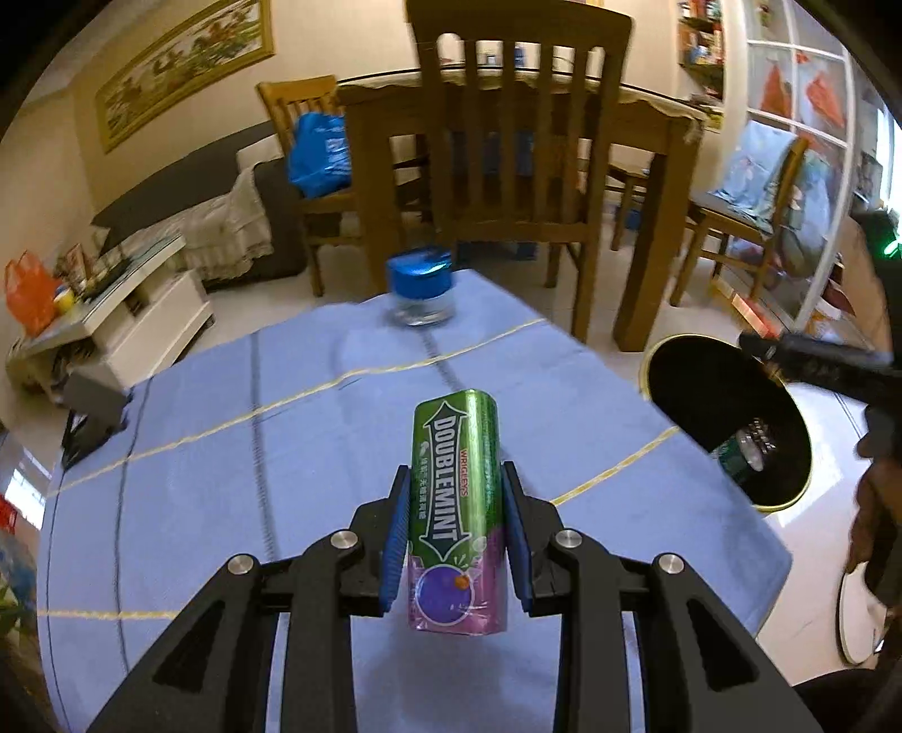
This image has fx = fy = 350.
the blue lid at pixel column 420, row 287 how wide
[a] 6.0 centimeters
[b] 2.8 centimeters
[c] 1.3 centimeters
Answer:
a
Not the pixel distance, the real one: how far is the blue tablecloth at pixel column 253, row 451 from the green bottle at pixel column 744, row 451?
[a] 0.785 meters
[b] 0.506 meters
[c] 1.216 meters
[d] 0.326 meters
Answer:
b
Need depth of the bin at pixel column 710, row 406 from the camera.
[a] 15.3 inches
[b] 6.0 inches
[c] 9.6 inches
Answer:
a
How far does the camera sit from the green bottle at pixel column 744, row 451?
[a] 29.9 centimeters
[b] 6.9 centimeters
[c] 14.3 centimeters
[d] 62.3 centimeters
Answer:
a
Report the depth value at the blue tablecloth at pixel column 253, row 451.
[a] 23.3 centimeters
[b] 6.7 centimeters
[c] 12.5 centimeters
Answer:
a
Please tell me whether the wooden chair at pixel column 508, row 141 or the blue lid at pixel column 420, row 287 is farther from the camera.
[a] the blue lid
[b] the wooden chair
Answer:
b
